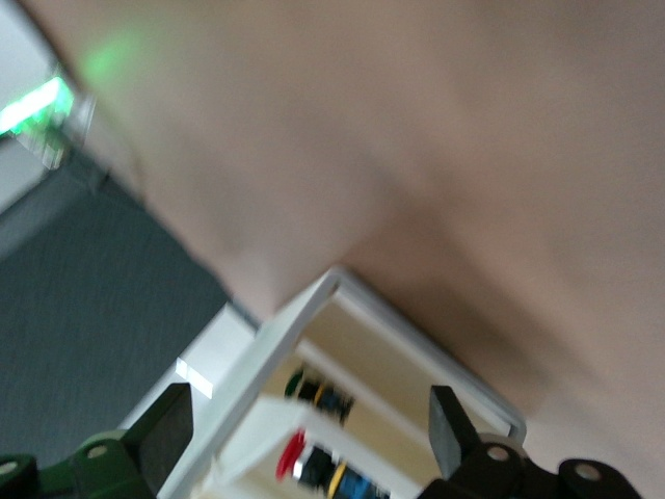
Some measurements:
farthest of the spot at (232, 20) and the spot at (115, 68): The spot at (115, 68).
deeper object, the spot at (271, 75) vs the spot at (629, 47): The spot at (271, 75).
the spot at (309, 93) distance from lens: 0.262 m.
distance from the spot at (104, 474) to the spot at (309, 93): 0.233 m.
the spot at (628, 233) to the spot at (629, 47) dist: 0.095 m.
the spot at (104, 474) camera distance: 0.093 m.
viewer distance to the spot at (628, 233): 0.202 m.
